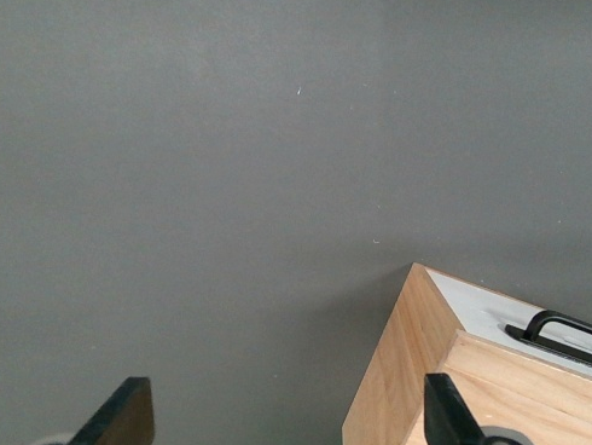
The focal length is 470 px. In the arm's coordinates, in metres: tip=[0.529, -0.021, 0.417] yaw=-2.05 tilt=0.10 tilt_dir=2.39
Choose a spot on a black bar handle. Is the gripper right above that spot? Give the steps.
Black bar handle: pixel (545, 317)
Spot straight below the gripper: (320, 214)
Error right in the picture ≈ 0.214 m
Error up in the picture ≈ -0.076 m
Picture right, in the arm's axes = (cos(yaw), sin(yaw)) = (cos(-2.05), sin(-2.05)) = (-0.461, -0.887)
Picture up, in the arm's axes = (-sin(yaw), cos(yaw)) = (0.887, -0.461)
Move = error right * picture right + error up * picture up = 0.214 * (-0.461, -0.887) + (-0.076) * (0.887, -0.461) = (-0.166, -0.155) m
New position = tip + move = (0.529, -0.021) + (-0.166, -0.155) = (0.363, -0.176) m
Length of the move = sqrt((-0.166)^2 + (-0.155)^2) = 0.227 m
Lined up (within 0.02 m)? 0.227 >= 0.02, so no
